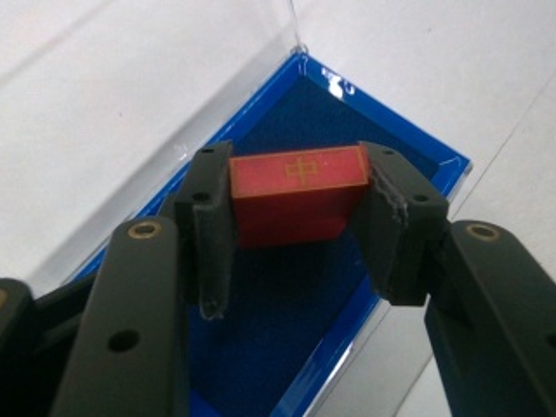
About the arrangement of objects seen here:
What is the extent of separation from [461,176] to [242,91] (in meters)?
0.098

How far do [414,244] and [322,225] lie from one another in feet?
0.103

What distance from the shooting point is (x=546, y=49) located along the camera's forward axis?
18.9 centimetres

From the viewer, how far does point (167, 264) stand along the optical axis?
6.5 centimetres

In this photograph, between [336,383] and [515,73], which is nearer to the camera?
[336,383]

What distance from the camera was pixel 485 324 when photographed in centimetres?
5.9

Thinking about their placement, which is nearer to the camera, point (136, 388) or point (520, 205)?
point (136, 388)

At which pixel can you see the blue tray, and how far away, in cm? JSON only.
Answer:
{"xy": [423, 152], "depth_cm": 14.7}

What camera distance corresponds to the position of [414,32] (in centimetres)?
18.7

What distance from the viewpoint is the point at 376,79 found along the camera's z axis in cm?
17.5

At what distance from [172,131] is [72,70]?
2.22 inches

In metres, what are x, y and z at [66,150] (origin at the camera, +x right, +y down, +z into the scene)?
(-0.087, -0.024, 0.153)

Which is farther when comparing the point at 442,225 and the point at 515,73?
the point at 515,73

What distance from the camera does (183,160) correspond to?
0.155m

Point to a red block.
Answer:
(296, 195)

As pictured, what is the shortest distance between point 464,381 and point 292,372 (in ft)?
0.198

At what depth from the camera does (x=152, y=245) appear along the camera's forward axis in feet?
0.229

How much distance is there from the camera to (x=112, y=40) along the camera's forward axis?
17.3 centimetres

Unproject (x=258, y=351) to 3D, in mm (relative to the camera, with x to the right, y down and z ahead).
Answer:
(-6, 45, 117)
